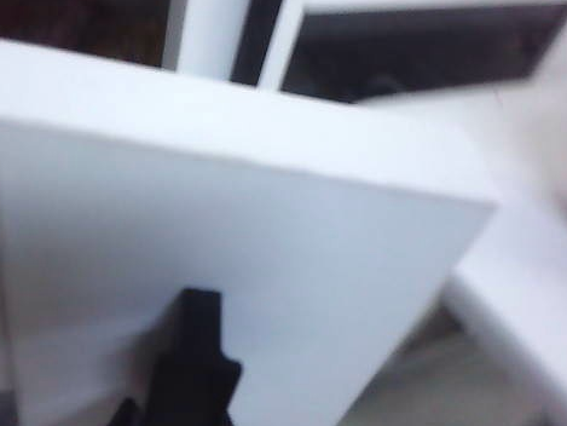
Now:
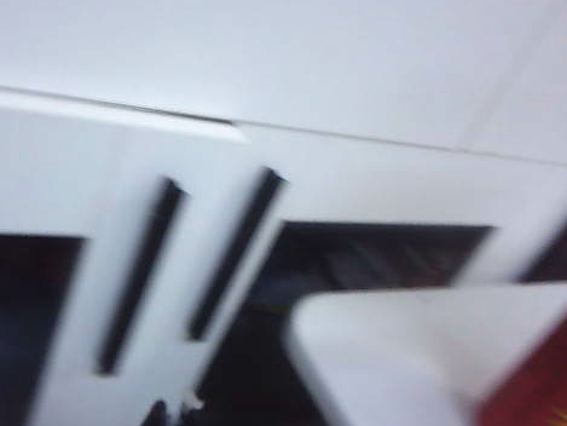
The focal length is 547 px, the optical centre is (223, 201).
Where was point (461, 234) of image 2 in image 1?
[541, 15]
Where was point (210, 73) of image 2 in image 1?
out of view
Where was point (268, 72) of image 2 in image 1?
out of view
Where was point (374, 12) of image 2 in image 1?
out of view
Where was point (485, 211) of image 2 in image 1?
out of view
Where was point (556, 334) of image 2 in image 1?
out of view
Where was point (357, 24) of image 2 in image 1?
out of view
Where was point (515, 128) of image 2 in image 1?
out of view
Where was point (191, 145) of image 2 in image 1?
out of view
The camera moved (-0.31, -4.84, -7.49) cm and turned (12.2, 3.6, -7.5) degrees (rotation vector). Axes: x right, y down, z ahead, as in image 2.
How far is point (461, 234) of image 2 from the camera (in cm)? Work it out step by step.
Same point in image 1: (541, 15)
Lens distortion: small
Without the rotation = (541, 15) rotated by (-12.2, -3.6, 7.5) degrees = (498, 179)
Disparity in y = 179 − 234 = -55 px
Pixels from centre = 179 − 201 = -22 px
Depth = (focal length × move down − pixels from centre × move ahead) / disparity = (547 × (-4.84) − (-22) × (-7.49)) / (-55) = (-2647.48 − 164.78) / (-55) = -2812.26 / (-55) = 51.1 cm
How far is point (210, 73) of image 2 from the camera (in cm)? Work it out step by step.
Same point in image 1: out of view, so can't triangulate
Estimated depth ≈ 29.1 cm
